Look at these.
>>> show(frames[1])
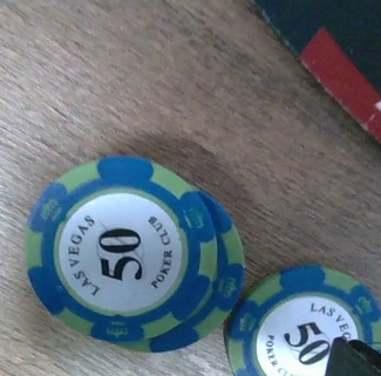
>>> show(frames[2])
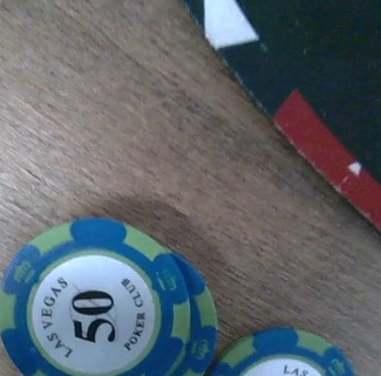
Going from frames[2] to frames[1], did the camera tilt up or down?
down
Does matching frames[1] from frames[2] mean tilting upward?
no
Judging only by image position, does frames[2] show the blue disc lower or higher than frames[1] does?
lower
